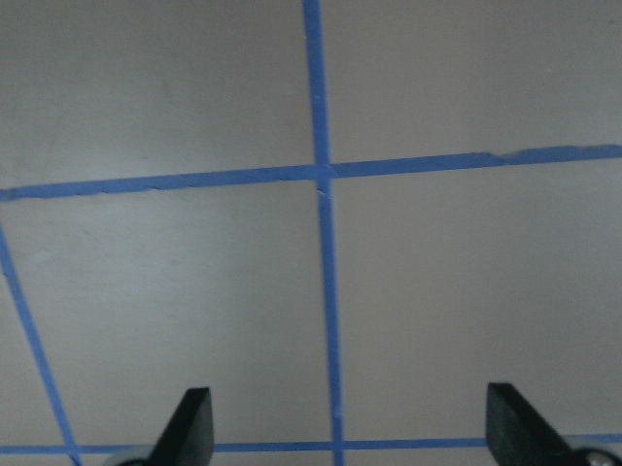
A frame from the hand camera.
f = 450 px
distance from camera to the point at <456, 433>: 373 millimeters
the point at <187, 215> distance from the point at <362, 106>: 140 millimeters
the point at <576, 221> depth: 298 millimeters
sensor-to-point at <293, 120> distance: 285 millimeters
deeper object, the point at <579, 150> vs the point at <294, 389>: The point at <294, 389>
